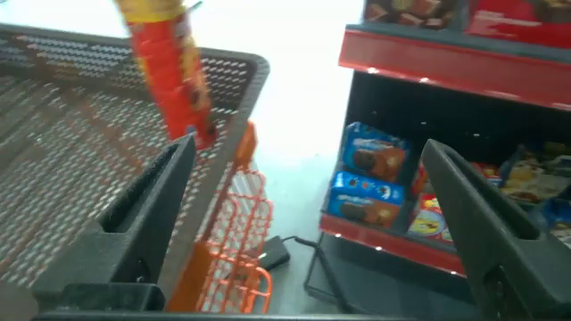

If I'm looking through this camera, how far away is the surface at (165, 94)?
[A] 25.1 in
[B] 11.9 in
B
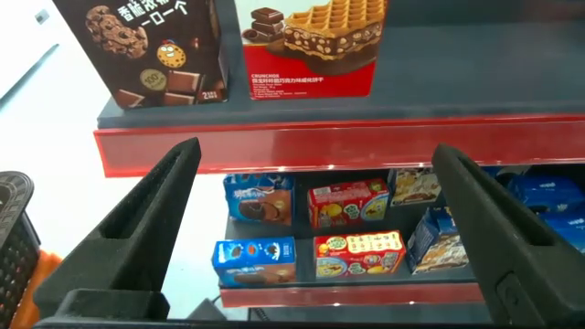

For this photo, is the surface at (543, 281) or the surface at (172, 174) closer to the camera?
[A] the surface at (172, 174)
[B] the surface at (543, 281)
B
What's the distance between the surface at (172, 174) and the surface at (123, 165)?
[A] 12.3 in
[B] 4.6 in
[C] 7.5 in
C
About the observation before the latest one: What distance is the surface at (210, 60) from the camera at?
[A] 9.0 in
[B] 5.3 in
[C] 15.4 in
C
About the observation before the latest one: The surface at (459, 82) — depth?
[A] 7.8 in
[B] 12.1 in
B
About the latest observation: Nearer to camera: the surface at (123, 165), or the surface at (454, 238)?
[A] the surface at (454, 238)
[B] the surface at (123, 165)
B
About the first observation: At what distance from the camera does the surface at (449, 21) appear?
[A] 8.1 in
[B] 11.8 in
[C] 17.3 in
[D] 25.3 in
B
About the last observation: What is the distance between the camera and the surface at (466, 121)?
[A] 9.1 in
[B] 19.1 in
A
